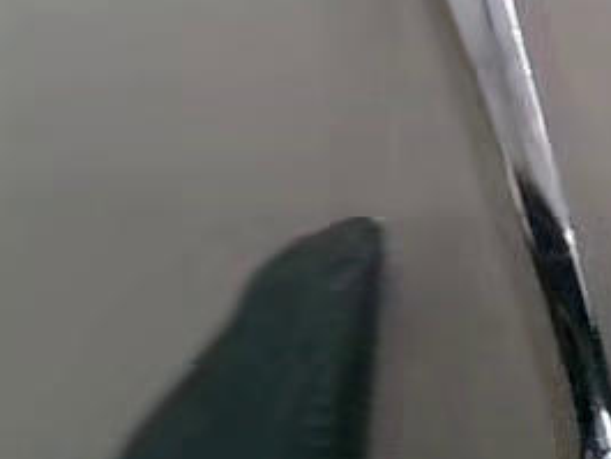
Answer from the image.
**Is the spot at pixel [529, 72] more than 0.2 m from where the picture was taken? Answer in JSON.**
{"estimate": false}

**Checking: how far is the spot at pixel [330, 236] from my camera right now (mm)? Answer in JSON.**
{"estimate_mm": 102}

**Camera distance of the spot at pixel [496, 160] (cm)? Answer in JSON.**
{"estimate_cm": 10.2}

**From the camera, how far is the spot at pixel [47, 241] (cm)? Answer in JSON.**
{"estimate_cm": 11.2}

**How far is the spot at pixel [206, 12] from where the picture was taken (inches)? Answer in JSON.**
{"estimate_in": 4.5}

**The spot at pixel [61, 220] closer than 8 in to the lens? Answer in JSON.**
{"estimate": true}

